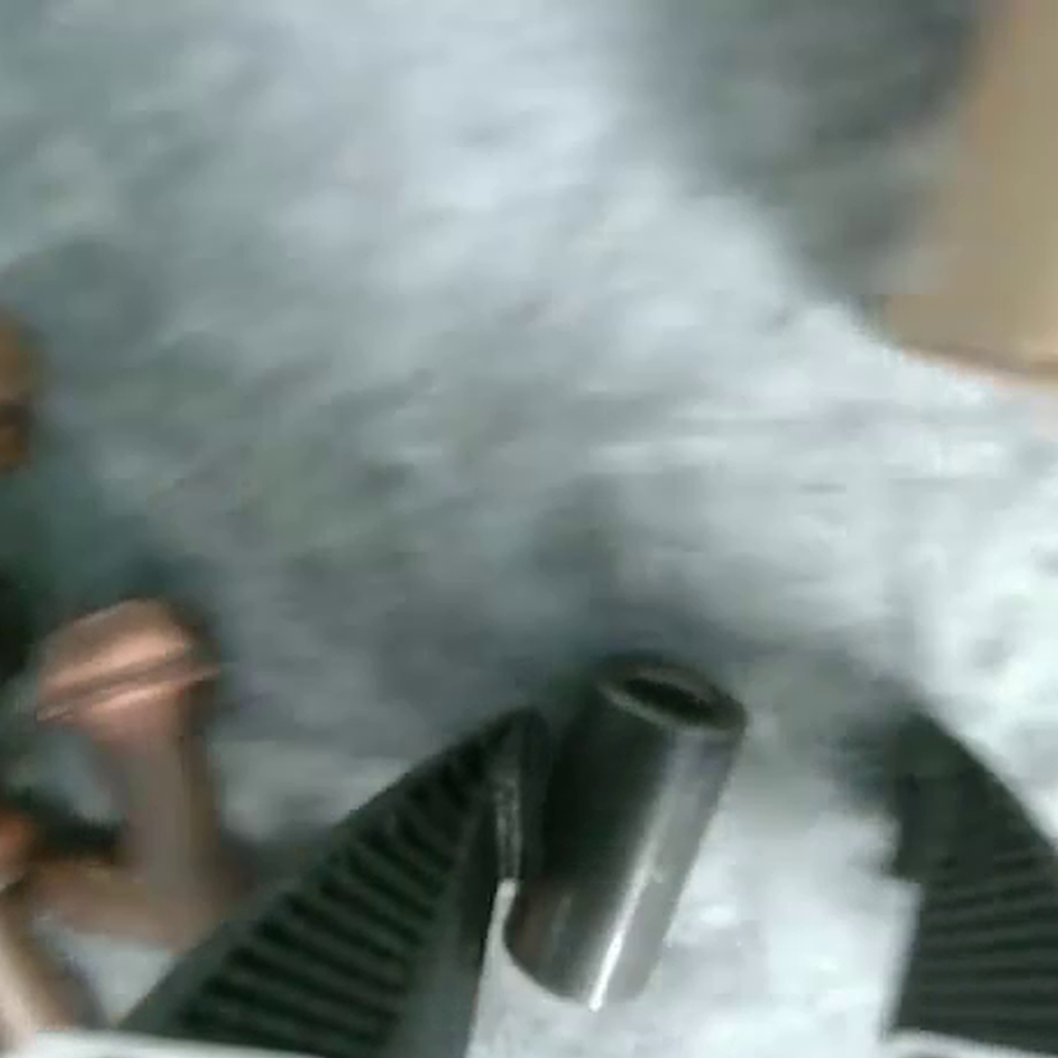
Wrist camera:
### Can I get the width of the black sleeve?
roughly 0.017 m

